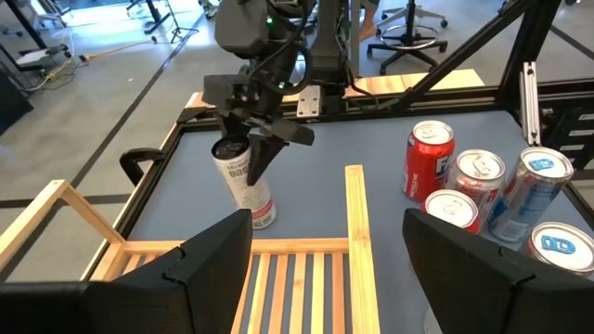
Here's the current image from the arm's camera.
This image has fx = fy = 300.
From where the picture was taken, the spot at pixel (7, 77) is about 2.70 m away.
The camera depth at the spot at pixel (521, 86) is 0.58 m.
Relative to the camera, the spot at pixel (120, 61) is deeper than the spot at pixel (84, 140) by 1.15 m.
